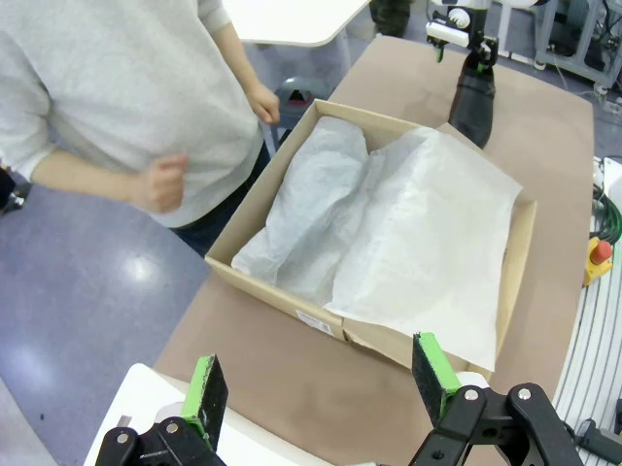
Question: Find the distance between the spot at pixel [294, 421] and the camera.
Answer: Approximately 46.6 centimetres.

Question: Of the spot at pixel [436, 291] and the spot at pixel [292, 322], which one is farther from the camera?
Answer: The spot at pixel [292, 322].

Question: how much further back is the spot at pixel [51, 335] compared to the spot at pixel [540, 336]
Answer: Approximately 126.3 centimetres.

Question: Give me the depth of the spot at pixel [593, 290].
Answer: Approximately 56.0 centimetres.

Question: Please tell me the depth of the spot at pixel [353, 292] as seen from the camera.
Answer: Approximately 41.2 centimetres.

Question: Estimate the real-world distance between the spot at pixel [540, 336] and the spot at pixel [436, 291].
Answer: Approximately 20.2 centimetres.

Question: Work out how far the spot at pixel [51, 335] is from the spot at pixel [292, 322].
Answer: Approximately 202.6 centimetres.

